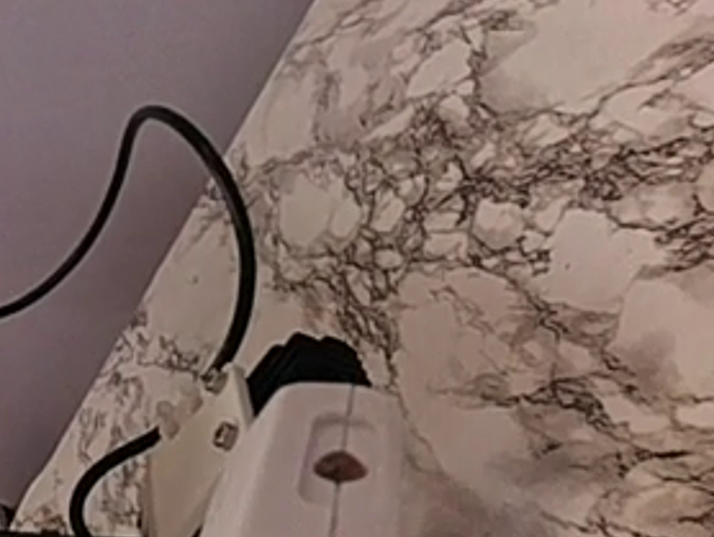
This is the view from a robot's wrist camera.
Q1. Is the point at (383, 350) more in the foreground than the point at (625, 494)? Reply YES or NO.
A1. NO

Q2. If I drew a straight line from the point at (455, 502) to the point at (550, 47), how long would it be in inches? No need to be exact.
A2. Straight-line distance, the point at (455, 502) to the point at (550, 47): 9 in.

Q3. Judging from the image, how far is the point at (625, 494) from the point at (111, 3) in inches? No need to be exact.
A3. The point at (111, 3) lies at a distance from the point at (625, 494) of about 25 in.

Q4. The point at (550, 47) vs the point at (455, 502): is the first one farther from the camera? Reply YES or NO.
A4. YES

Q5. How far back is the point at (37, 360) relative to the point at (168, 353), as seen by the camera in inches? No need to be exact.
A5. Seen from the camera, the point at (37, 360) lies further off than the point at (168, 353) by about 5 in.

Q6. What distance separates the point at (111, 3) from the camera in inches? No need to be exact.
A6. In this image, the depth of the point at (111, 3) is roughly 29 in.

